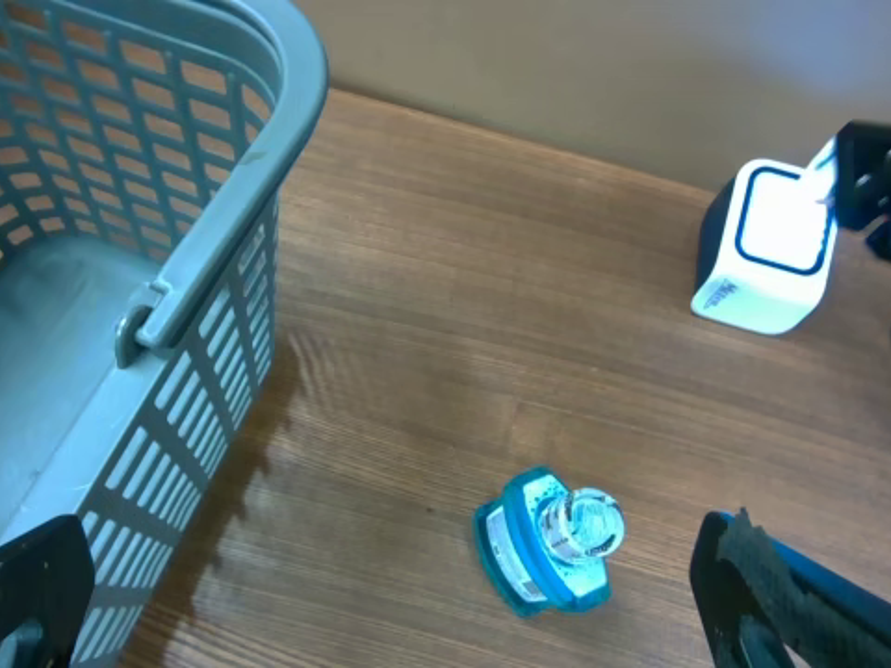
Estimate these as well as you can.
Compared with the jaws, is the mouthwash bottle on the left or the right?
right
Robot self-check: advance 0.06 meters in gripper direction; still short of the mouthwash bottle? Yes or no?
yes
